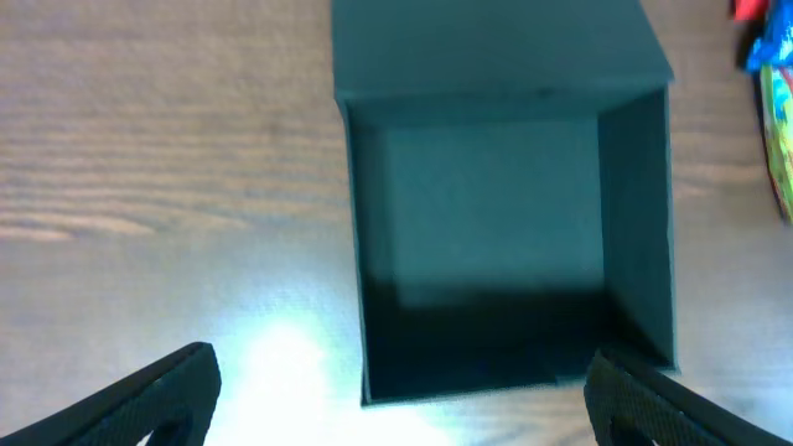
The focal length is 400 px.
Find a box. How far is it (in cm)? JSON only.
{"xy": [502, 92], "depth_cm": 23.3}
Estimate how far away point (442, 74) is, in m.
0.232
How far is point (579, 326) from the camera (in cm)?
32.3
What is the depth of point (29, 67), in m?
0.288
